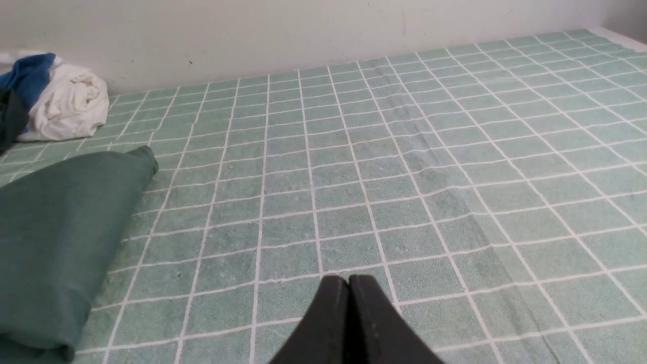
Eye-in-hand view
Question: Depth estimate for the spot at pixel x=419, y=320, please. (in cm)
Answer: 29.7 cm.

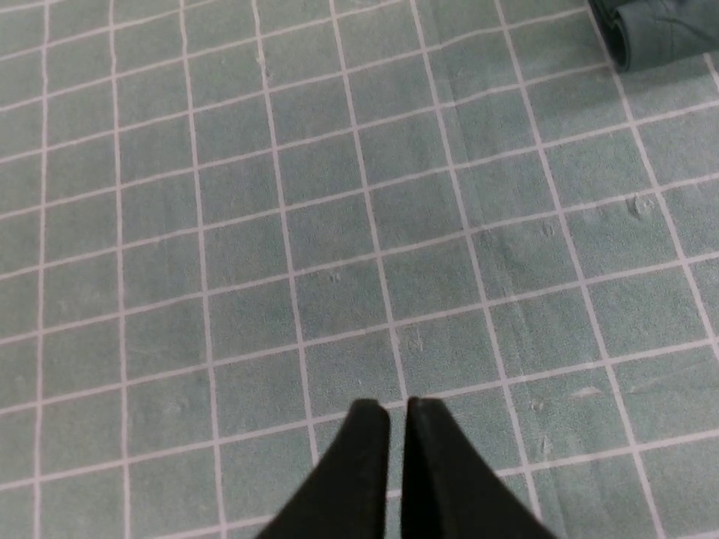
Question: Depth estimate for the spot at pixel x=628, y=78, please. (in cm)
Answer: 35.8 cm.

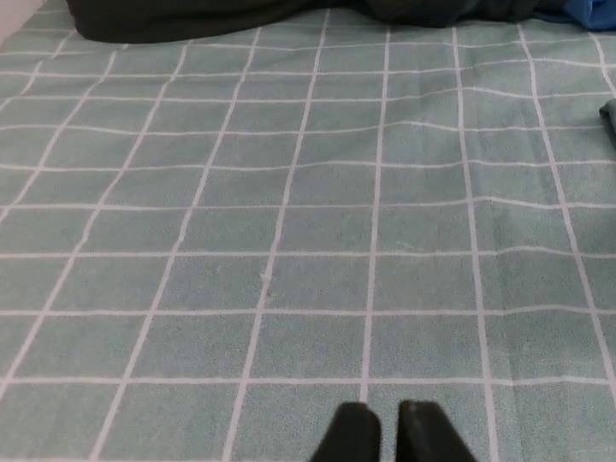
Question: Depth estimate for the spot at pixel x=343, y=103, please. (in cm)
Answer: 48.5 cm.

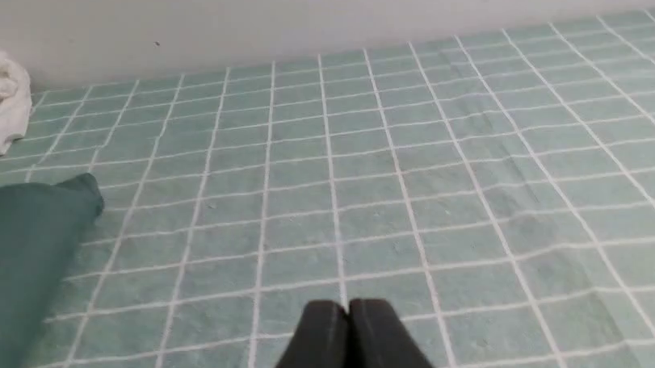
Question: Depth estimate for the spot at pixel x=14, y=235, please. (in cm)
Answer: 41.5 cm.

